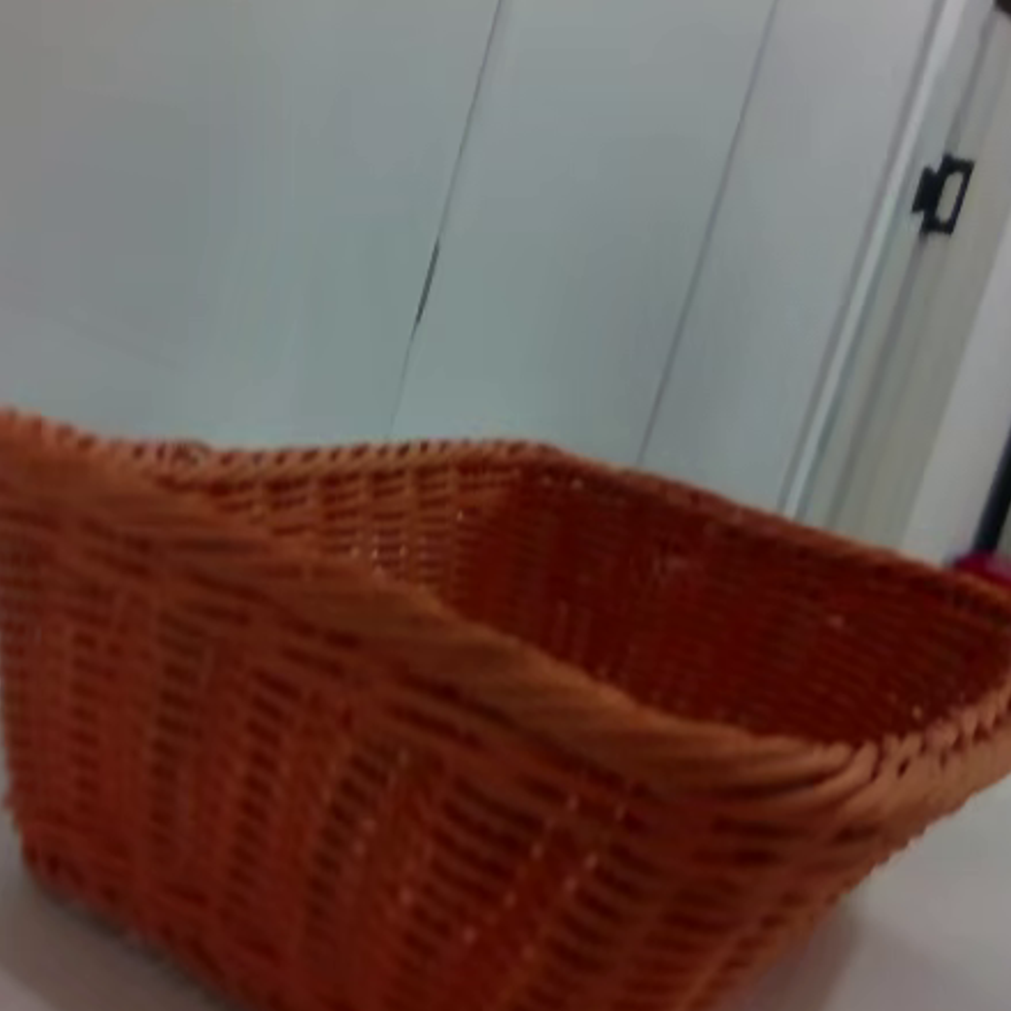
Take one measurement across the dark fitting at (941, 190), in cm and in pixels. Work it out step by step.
Real span ≈ 13.8 cm
Edge pixels: (928, 234), (952, 155)
Apparent span = √((952 − 928)² + (234 − 155)²) = 83 px
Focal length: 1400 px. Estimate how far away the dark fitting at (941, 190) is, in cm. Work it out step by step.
Depth = focal length × real span / apparent span = 1400 × 13.8 / 83 = 232.8 cm
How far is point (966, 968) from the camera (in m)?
0.38
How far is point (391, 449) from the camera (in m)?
0.45
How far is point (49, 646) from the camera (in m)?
0.28
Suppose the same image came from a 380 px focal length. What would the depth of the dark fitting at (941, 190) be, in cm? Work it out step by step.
Depth = focal length × real span / apparent span = 380 × 13.8 / 83 = 63.2 cm
